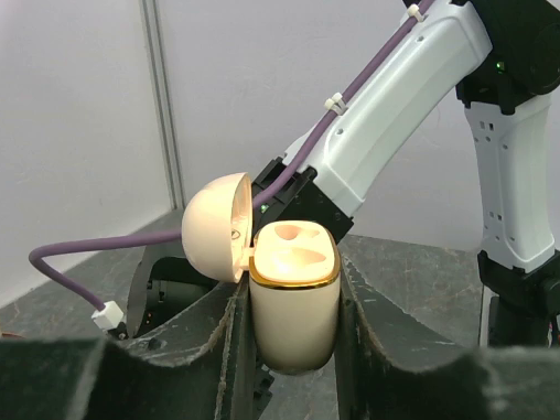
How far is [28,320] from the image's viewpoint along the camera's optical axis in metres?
0.67

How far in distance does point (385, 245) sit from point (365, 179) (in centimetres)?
53.5

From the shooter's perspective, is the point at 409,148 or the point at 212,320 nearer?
the point at 212,320

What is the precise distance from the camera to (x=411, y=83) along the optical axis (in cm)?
31.6

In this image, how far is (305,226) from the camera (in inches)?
4.63

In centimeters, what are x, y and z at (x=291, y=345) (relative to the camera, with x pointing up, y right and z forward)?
(-3.1, 0.3, 9.7)

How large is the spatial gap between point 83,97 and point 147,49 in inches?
8.16

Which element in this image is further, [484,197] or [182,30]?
[182,30]

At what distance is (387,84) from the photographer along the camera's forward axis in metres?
0.31

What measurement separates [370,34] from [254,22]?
0.786ft

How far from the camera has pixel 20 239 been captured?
2.498ft

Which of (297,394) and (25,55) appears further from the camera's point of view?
(25,55)

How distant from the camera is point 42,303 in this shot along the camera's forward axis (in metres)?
0.71

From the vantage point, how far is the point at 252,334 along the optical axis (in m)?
0.11

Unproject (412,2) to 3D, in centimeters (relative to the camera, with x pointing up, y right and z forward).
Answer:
(17.3, 11.1, 35.3)

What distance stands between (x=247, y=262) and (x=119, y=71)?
911mm

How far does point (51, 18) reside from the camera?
762 millimetres

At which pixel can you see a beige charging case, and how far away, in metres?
(294, 323), 0.096 metres
